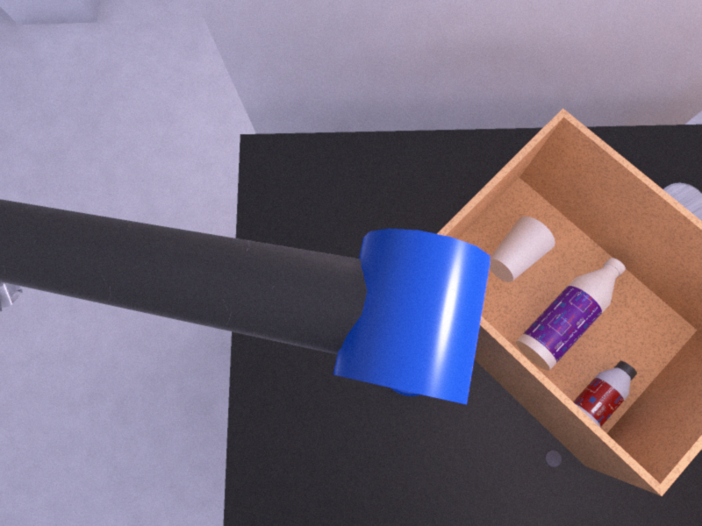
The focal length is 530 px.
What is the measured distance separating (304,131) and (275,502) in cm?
74.1

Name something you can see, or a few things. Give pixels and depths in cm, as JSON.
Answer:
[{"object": "bottle", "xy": [569, 316], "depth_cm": 80.7}, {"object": "cup", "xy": [520, 248], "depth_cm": 81.5}, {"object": "coin", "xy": [553, 458], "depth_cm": 82.5}]

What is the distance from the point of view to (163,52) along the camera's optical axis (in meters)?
2.041

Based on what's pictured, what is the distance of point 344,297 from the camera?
0.272 meters

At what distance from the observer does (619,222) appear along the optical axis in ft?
2.622

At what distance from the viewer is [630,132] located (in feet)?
3.093

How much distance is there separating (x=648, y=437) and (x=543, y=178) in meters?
0.417

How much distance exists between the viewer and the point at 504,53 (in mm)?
881

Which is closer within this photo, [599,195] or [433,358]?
[433,358]

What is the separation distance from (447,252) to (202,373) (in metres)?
1.644

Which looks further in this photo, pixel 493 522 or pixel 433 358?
pixel 493 522

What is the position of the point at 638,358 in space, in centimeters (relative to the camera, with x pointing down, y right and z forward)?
(15.5, 46.7, 85.3)

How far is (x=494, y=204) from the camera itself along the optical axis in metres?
0.918

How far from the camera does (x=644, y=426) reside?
74.9 cm

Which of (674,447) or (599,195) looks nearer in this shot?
(674,447)

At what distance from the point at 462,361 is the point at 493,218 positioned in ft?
2.270

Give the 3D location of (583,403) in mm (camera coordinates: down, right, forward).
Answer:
(214, 354, 799)

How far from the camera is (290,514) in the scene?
821 millimetres
